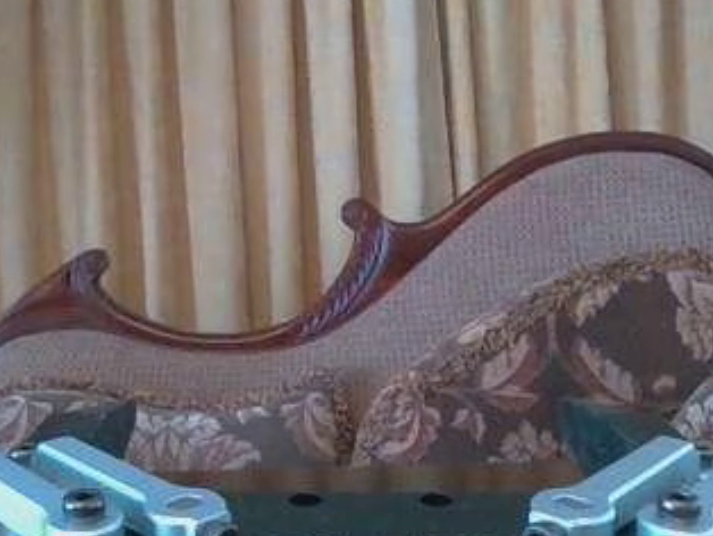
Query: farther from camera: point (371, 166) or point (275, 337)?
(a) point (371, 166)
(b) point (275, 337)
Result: a
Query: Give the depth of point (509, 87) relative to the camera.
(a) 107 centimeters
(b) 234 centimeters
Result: b
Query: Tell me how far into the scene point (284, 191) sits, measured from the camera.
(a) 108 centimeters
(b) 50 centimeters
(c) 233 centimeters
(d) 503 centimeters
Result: c
